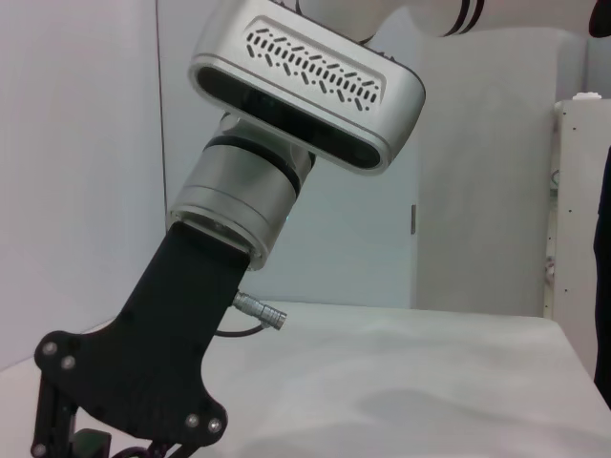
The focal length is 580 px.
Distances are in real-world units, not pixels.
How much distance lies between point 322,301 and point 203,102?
344 millimetres

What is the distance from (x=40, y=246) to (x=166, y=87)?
1.105 feet

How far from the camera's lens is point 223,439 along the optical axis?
1.524ft

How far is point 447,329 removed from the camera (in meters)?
0.745

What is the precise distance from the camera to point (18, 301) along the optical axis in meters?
0.617

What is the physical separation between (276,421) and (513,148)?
160.8 centimetres

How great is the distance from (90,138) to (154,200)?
17.5cm

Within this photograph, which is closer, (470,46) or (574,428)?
(574,428)

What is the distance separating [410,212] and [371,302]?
0.478 feet

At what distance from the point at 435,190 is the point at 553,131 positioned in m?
0.402

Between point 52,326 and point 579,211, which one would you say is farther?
point 579,211

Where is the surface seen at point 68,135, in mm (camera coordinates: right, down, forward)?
(-267, -112, 677)

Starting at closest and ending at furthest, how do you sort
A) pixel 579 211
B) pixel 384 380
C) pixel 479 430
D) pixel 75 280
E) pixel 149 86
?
pixel 479 430 < pixel 384 380 < pixel 75 280 < pixel 149 86 < pixel 579 211

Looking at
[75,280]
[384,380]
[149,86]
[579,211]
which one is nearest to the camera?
[384,380]

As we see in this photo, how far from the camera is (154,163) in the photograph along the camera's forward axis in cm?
86.7

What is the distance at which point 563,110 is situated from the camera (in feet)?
5.850

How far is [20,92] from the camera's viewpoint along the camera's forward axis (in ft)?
1.980

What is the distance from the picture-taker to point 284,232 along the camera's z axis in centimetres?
87.0

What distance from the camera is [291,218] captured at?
0.864m

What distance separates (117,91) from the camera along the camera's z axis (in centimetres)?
77.1

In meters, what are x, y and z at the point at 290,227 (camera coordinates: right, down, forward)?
(-0.013, -0.007, 0.867)

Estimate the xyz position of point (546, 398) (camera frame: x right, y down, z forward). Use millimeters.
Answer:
(225, 152, 535)

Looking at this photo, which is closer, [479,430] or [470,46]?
[479,430]
